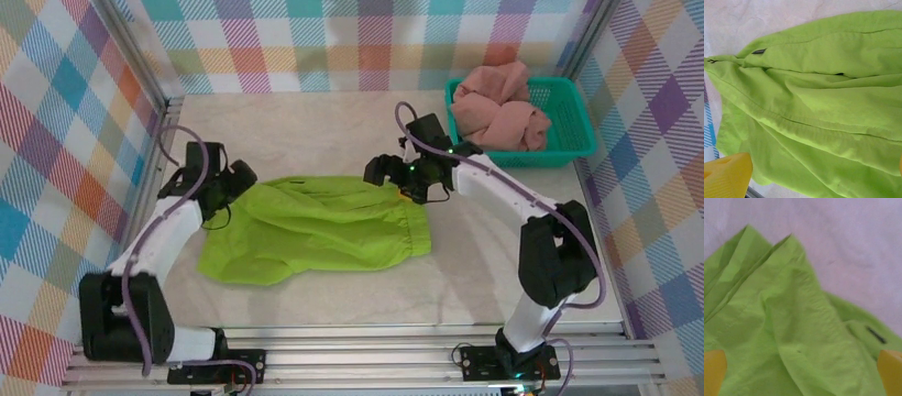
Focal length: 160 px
Prompt: In the direction the gripper is pointing, how far off is the shorts at 836,103?
[A] 14.1 cm
[B] 8.5 cm
Response: B

Prompt: If I wanted my jaws lined up with the shorts at 836,103, how far would I slide sideways?
Response: 1.3 cm to the right

